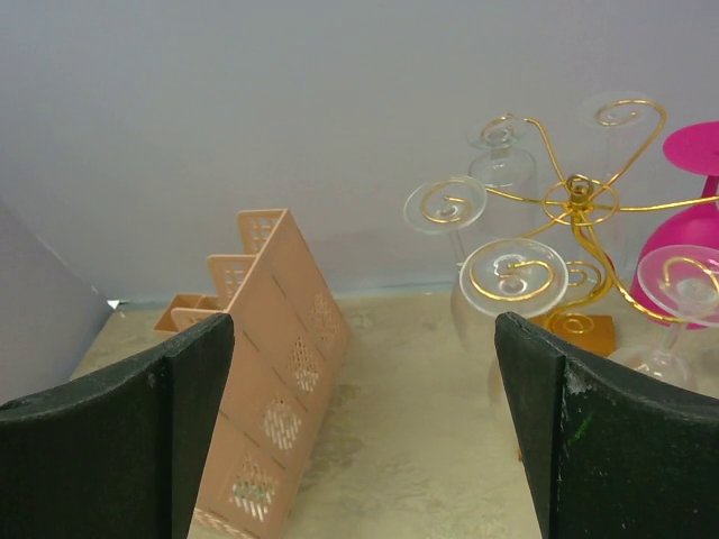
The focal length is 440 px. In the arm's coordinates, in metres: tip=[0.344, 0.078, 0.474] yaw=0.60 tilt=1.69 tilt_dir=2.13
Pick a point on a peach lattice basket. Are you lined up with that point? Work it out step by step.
Peach lattice basket: pixel (290, 326)
Going straight down, the gripper lands: below the picture
Gap right in the picture ≈ -0.179 m
Gap up in the picture ≈ 0.262 m
Picture right, in the arm's axes = (cos(yaw), sin(yaw)) = (cos(0.60), sin(0.60)) = (0.825, 0.565)
Picture up, in the arm's axes = (-sin(yaw), cos(yaw)) = (-0.565, 0.825)
Move = gap right × picture right + gap up × picture up = -0.179 × (0.825, 0.565) + 0.262 × (-0.565, 0.825) = (-0.296, 0.115) m
Target = tip + move = (0.344, 0.078) + (-0.296, 0.115) = (0.048, 0.193) m
Length of the move = √((-0.296)² + 0.115²) = 0.318 m
Lined up (within 0.02 m)? 0.318 ≥ 0.02, so no
